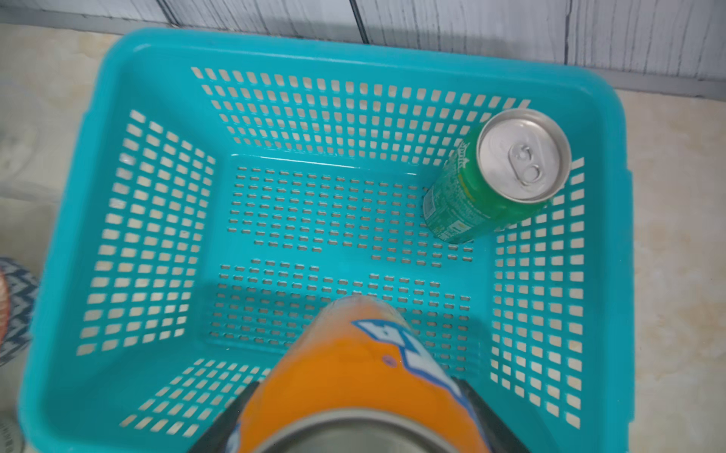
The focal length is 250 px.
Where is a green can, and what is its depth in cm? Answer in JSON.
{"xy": [490, 176], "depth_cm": 15.0}
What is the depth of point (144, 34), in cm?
17.4
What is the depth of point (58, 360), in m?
0.151
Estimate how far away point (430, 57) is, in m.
0.176
